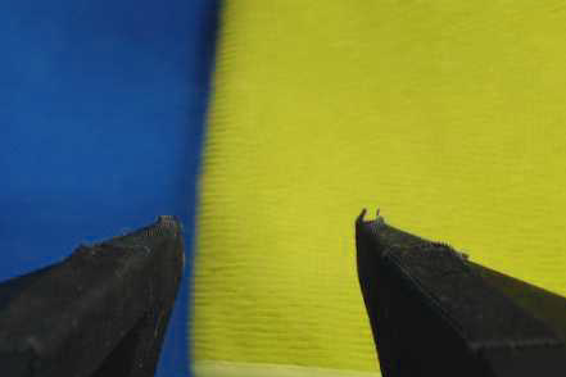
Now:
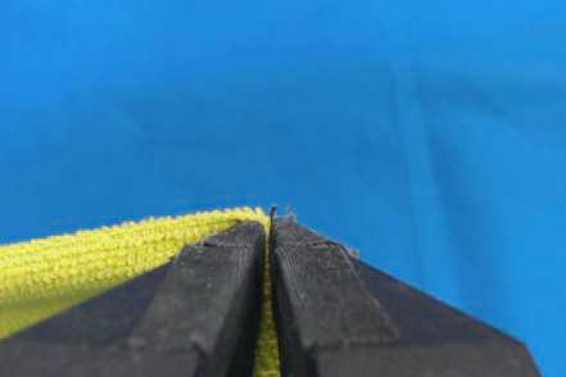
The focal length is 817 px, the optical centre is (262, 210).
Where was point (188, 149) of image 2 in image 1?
out of view
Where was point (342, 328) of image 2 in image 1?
on the gripper
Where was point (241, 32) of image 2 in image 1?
out of view
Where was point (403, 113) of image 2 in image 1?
out of view
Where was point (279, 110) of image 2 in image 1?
out of view
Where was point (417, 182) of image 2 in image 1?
out of view
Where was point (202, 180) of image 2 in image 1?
out of view
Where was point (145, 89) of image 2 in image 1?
out of view
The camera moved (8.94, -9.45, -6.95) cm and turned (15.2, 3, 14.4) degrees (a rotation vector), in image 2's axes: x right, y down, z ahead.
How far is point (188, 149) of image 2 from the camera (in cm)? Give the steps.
In image 1: out of view, so can't triangulate
Estimated depth: about 34.0 cm
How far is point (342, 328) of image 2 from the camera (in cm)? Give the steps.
In image 1: it moves with the camera, so can't triangulate
Estimated depth: about 8.8 cm
